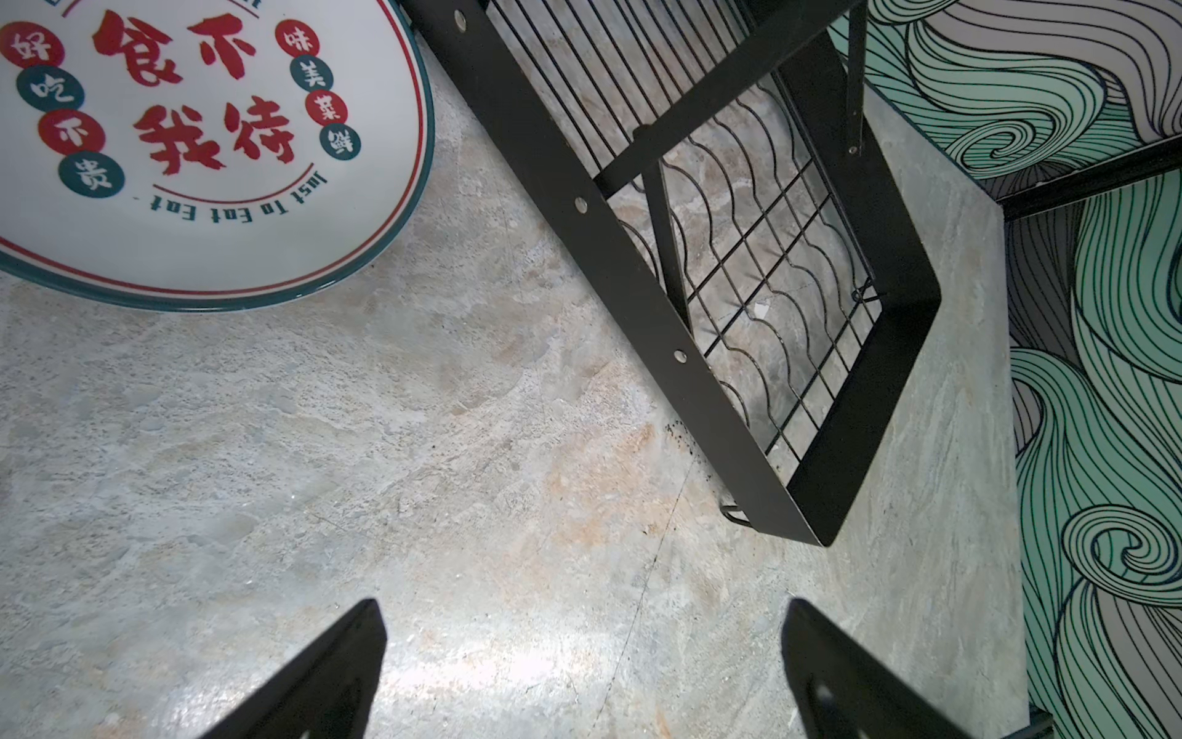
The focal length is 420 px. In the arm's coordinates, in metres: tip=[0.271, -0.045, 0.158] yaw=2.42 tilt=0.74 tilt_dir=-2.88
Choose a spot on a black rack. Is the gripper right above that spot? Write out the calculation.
Black rack: at (671, 119)
Where the gripper would land: (454, 513)
Offset right in the picture ≈ 0.054 m
Offset up in the picture ≈ 0.154 m
Picture right, in the arm's axes = (cos(yaw), sin(yaw)) = (cos(2.42), sin(2.42)) = (-0.751, 0.661)
Picture up, in the arm's axes = (-sin(yaw), cos(yaw)) = (-0.661, -0.751)
Move = offset right · picture right + offset up · picture up = 0.054 · (-0.751, 0.661) + 0.154 · (-0.661, -0.751) = (-0.142, -0.080) m
New position = tip + move = (0.271, -0.045) + (-0.142, -0.080) = (0.129, -0.125) m
Distance to move = √((-0.142)² + (-0.080)²) = 0.163 m
Lined up (within 0.02 m)? 0.163 ≥ 0.02, so no
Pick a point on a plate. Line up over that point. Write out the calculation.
Plate: at (219, 134)
Where the gripper would land: (454, 513)
Offset right in the picture ≈ -0.112 m
Offset up in the picture ≈ 0.168 m
Picture right, in the arm's axes = (cos(yaw), sin(yaw)) = (cos(2.42), sin(2.42)) = (-0.751, 0.661)
Picture up, in the arm's axes = (-sin(yaw), cos(yaw)) = (-0.661, -0.751)
Move = offset right · picture right + offset up · picture up = -0.112 · (-0.751, 0.661) + 0.168 · (-0.661, -0.751) = (-0.027, -0.200) m
New position = tip + move = (0.271, -0.045) + (-0.027, -0.200) = (0.244, -0.245) m
Distance to move = √((-0.027)² + (-0.200)²) = 0.202 m
Lined up already (within 0.02 m)? 0.202 ≥ 0.02, so no
